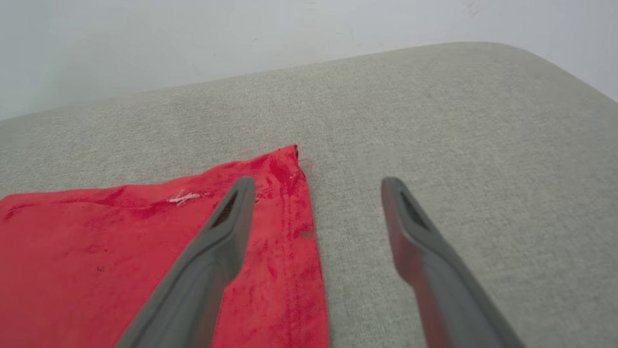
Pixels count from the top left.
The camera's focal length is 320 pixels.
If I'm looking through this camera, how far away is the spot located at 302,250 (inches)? 6.5 inches
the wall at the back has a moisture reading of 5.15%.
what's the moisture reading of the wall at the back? the wall's moisture reading is 5.15%.
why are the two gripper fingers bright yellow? they're dark grey, not yellow
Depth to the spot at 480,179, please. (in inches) 7.6 inches
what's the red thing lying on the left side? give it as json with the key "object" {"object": "cloth"}
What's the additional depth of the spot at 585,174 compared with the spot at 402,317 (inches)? 1.9 inches
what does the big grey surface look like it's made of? it looks like it's covered in woven fabric.
